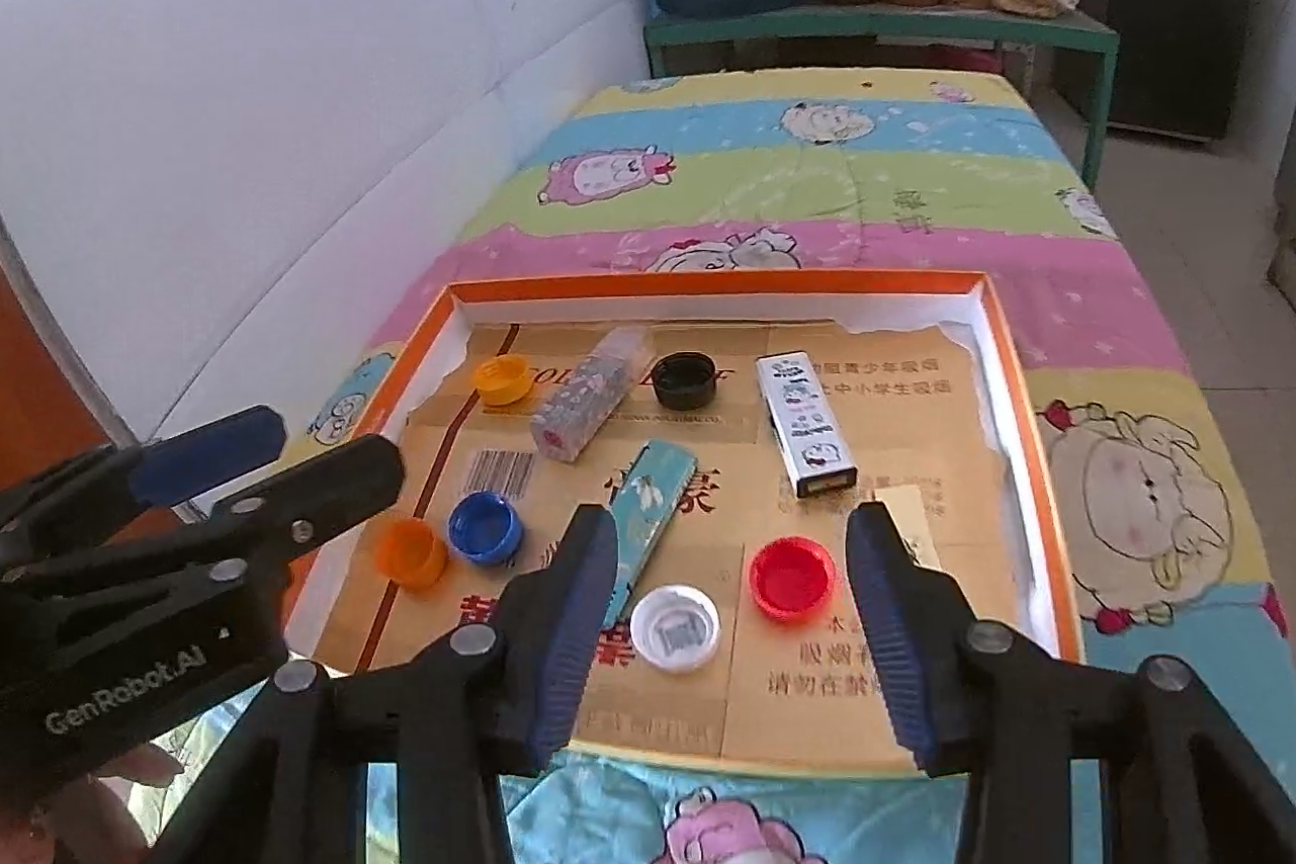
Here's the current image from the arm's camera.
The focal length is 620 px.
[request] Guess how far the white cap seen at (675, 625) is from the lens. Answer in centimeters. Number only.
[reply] 20.5
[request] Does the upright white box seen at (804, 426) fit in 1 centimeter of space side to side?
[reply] no
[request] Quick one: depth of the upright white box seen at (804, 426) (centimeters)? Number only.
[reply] 25.4
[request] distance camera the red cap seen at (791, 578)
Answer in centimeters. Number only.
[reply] 21.6
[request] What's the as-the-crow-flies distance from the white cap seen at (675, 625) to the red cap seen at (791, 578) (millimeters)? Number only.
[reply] 46
